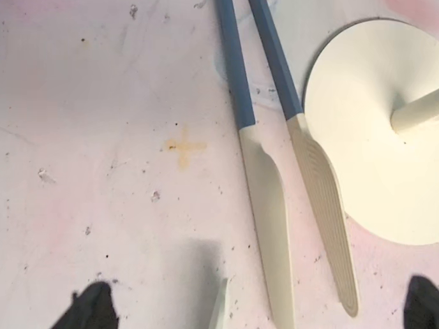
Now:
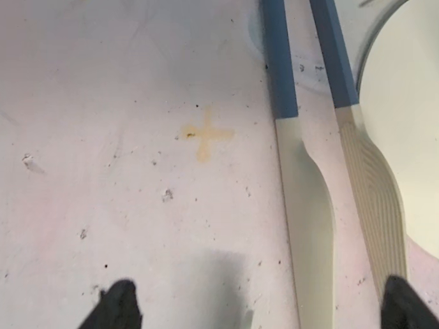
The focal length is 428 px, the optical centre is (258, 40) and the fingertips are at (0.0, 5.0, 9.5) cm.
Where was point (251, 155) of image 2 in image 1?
[221, 161]
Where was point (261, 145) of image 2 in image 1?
[228, 153]
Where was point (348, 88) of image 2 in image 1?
[293, 100]
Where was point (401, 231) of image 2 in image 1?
[340, 211]
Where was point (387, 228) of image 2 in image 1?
[330, 210]
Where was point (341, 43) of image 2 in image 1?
[286, 67]
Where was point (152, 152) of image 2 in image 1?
[141, 162]
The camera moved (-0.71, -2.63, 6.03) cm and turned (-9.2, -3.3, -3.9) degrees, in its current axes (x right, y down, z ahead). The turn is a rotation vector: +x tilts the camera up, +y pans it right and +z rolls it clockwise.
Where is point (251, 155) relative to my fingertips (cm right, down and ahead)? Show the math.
In image 1: (221, 161)
Lens distortion: small
Without the rotation = (221, 161) rotated by (9.2, 3.3, 3.9) degrees = (241, 87)
Parallax in y = 87 − 155 = -68 px
Pixels from centre = 87 − 40 = 47 px
Depth = (focal length × move down − pixels from centre × move ahead) ÷ parallax = (428 × (-2.63) − 47 × 6.03) ÷ (-68) = (-1125.64 − 283.41) ÷ (-68) = -1409.05 ÷ (-68) = 20.7 cm
Right of the camera ≈ -0.3 cm
Down from the camera ≈ 5.2 cm
Offset = (right, down, depth) − fingertips = (-0.3, 5.2, 20.7) − (0.0, 5.0, 9.5) = (-0.3, 0.2, 11.2) cm
Between the fingers? no
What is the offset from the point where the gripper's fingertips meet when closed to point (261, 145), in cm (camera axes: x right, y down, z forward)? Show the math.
In image 1: (228, 153)
Lens distortion: small
Without the rotation = (228, 153) rotated by (9.2, 3.3, 3.9) degrees = (248, 80)
Parallax in y = 80 − 145 = -65 px
Pixels from centre = 80 − 40 = 40 px
Depth = (focal length × move down − pixels from centre × move ahead) ÷ parallax = (428 × (-2.63) − 40 × 6.03) ÷ (-65) = (-1125.64 − 241.2) ÷ (-65) = -1366.84 ÷ (-65) = 21.0 cm
Right of the camera ≈ 0.1 cm
Down from the camera ≈ 4.8 cm
Offset = (right, down, depth) − fingertips = (0.1, 4.8, 21.0) − (0.0, 5.0, 9.5) = (0.1, -0.2, 11.5) cm
Between the fingers? no
